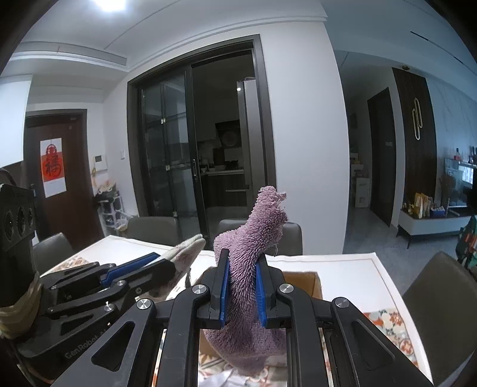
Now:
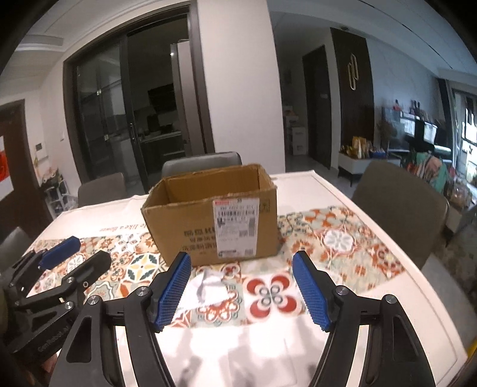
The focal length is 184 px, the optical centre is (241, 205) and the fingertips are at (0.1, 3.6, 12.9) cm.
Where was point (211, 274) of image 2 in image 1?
[237, 374]
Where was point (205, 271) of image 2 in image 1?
[233, 370]
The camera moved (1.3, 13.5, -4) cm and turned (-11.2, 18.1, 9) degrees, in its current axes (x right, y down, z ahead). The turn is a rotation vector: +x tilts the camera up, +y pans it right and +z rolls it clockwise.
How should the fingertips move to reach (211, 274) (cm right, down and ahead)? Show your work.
Match in image 1: (237, 374)
Lens distortion: too large to triangulate
Depth ~ 32.1 cm
Right of the camera ~ -5.5 cm
Down from the camera ~ 12.9 cm
From the fingertips = (right, down, depth) - fingertips = (-5.5, 12.9, 32.1) - (0.1, 3.6, 12.9) = (-5.6, 9.3, 19.2) cm
Is that point where the fingertips would close? no
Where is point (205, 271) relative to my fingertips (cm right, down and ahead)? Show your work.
Match in image 1: (233, 370)
Lens distortion: too large to triangulate
Depth ~ 32.5 cm
Right of the camera ~ -6.6 cm
Down from the camera ~ 12.5 cm
From the fingertips = (right, down, depth) - fingertips = (-6.6, 12.5, 32.5) - (0.1, 3.6, 12.9) = (-6.7, 8.9, 19.6) cm
Is that point where the fingertips would close? no
